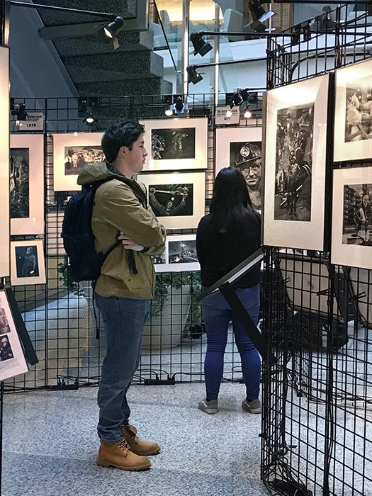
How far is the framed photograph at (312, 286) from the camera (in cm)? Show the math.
Edge pixels: (308, 258), (308, 312)
Actual span ≈ 23.2 cm
Span in the image = 312 − 258 = 54 px
Focal length ≈ 630 px
Distance from the camera = focal length × actual span / span in the image = 630 × 23.2 / 54 = 270.7 cm
